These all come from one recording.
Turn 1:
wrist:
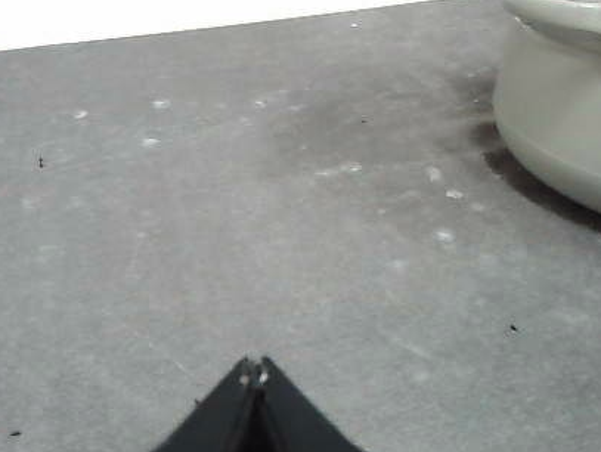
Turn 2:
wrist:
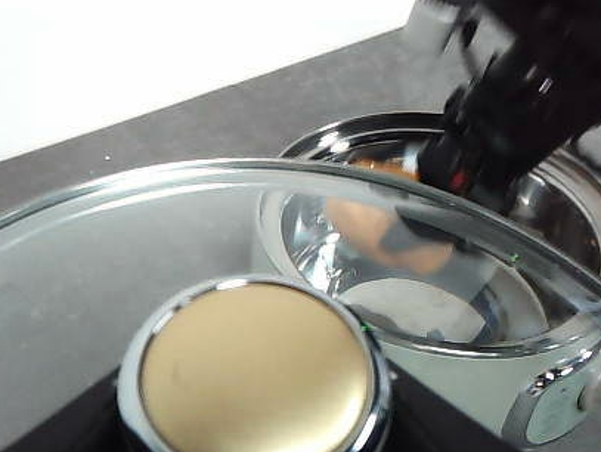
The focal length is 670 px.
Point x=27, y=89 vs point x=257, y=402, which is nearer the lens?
point x=257, y=402
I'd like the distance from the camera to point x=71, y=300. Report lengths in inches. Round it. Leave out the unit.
7
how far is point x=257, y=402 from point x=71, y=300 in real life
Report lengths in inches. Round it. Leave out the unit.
4
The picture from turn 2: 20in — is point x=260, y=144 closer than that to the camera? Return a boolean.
false
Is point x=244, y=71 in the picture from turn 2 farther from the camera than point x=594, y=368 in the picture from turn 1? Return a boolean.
true
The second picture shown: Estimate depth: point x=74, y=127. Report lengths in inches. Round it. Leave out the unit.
29
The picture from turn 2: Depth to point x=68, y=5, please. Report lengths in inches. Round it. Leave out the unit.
26
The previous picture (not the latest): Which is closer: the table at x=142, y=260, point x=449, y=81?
table at x=142, y=260
